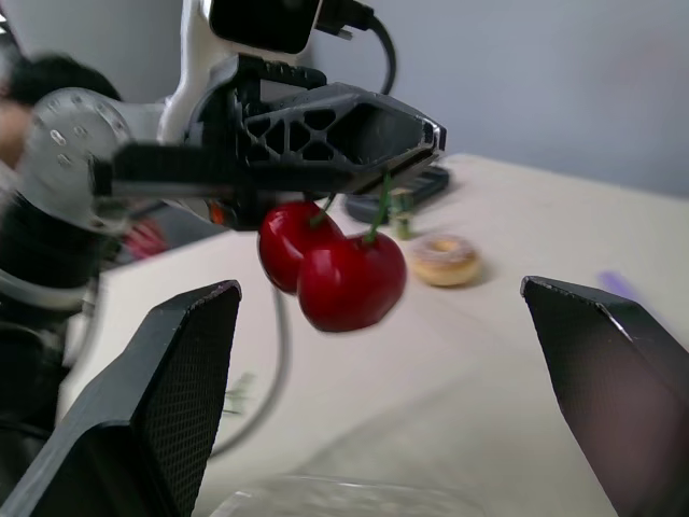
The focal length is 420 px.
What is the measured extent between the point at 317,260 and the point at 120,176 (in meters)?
0.066

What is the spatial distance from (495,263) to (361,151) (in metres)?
0.429

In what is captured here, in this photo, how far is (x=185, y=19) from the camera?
0.510 feet

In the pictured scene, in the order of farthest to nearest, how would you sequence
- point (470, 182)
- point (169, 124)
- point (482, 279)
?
point (470, 182) → point (482, 279) → point (169, 124)

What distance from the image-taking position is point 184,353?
69 mm

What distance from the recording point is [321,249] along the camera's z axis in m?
0.106

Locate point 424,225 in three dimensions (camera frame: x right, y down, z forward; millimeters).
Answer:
(118, -50, 622)

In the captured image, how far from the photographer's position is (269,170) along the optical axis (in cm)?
13.4

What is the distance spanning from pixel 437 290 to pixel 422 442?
0.198 meters

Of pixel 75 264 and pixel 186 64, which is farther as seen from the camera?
pixel 75 264

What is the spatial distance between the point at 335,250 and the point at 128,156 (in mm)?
71

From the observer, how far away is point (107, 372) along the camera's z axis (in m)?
0.062

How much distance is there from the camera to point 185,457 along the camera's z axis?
6.7 cm

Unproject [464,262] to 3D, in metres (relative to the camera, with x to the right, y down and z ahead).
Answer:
(0.133, 0.003, 0.468)

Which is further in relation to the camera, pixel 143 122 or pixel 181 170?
pixel 143 122

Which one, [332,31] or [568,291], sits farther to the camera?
[332,31]

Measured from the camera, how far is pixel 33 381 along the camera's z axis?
0.251 metres

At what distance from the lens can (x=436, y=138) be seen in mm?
98

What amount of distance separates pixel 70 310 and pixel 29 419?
0.269 feet

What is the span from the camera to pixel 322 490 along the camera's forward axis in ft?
0.947

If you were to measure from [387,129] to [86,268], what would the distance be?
221 millimetres

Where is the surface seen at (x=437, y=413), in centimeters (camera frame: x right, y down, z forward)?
(7.3, 11.9, 32.9)

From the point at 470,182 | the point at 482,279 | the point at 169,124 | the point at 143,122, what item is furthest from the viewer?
the point at 470,182
